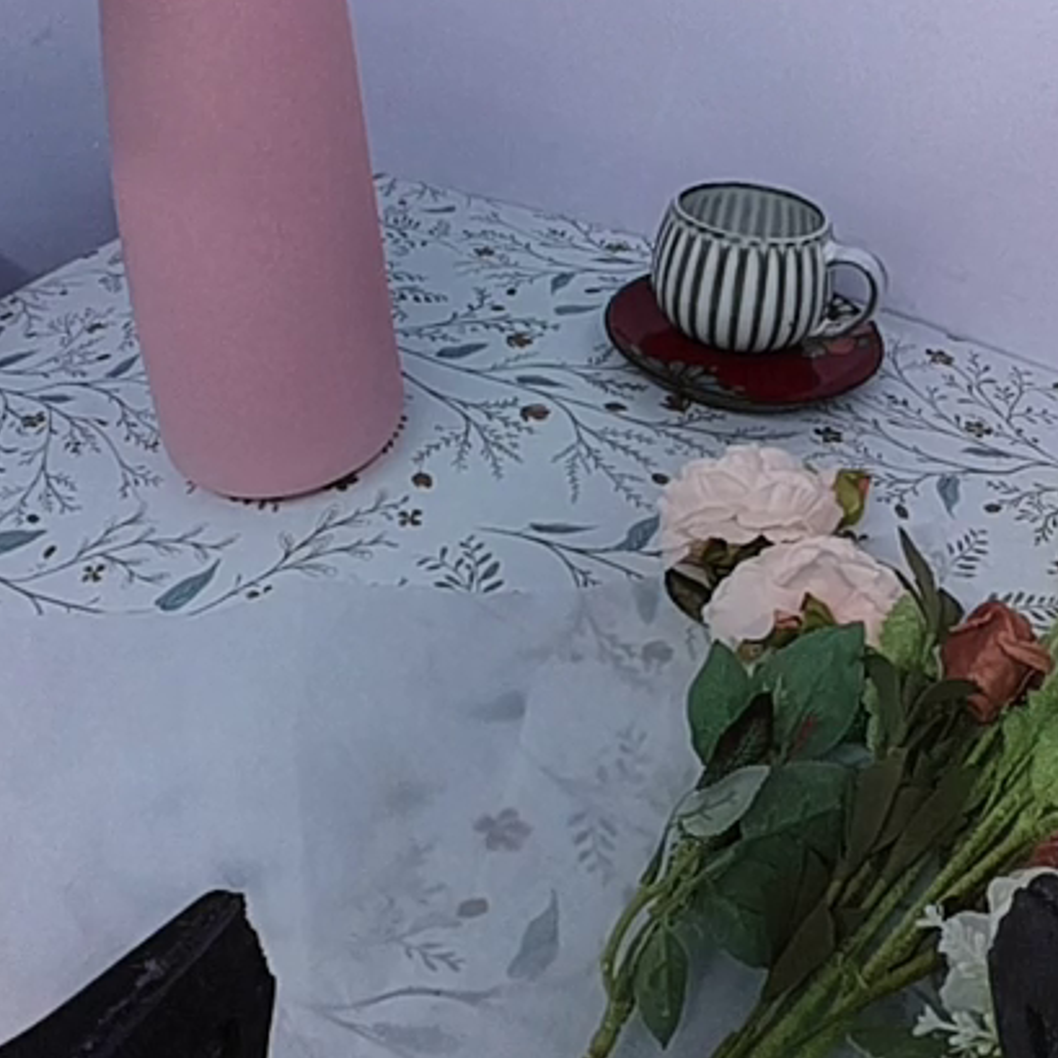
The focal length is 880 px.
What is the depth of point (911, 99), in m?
0.47
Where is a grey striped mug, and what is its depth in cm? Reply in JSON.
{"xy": [746, 259], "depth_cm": 43.2}
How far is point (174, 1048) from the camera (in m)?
0.07
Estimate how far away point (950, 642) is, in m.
0.29
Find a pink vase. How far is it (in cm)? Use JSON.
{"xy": [239, 143], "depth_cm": 28.0}
